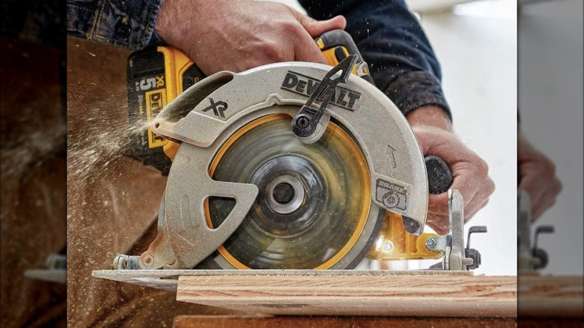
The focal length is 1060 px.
[request] Find the depth of the black rubber grip at (x=438, y=174).
Options: 41 cm | 87 cm | 20 cm | 10 cm
[reply] 87 cm
[request] How much is the distance from the circular saw at (x=290, y=175) to the blade guard at (x=287, y=96)?
Options: 6 cm | 12 cm | 21 cm
[reply] 6 cm
[request] If I drew a straight line from the surface at (x=167, y=111) to the black rubber grip at (x=438, y=174), how long would it be?
Options: 43 cm | 81 cm | 23 cm | 12 cm
[reply] 23 cm
[request] Measure the surface at (x=227, y=222) to the surface at (x=473, y=228), straight line.
Options: 20 cm | 11 cm
[reply] 20 cm
[request] Find the depth of the surface at (x=227, y=222).
Options: 86 cm | 167 cm | 44 cm | 23 cm
[reply] 86 cm
